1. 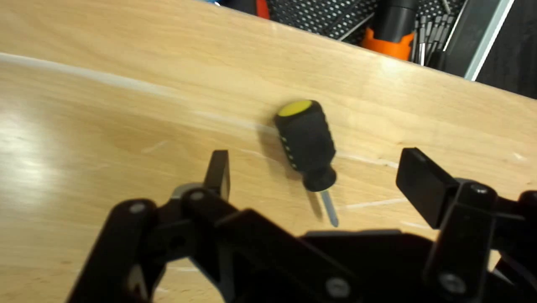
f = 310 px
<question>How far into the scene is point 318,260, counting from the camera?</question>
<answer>7.4 cm</answer>
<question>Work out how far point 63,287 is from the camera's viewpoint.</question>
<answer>26.9 cm</answer>
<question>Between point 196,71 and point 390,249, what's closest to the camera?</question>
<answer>point 390,249</answer>
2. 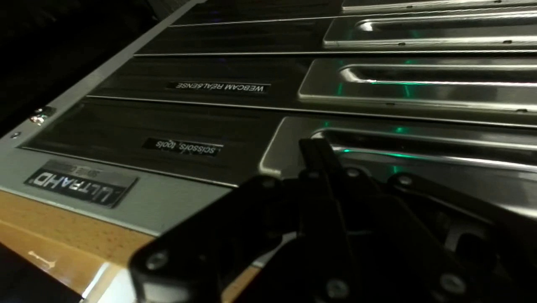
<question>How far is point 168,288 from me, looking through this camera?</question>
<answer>7.4 cm</answer>
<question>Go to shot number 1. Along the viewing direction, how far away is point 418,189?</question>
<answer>14.3 cm</answer>
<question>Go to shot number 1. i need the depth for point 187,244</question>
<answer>10.7 cm</answer>
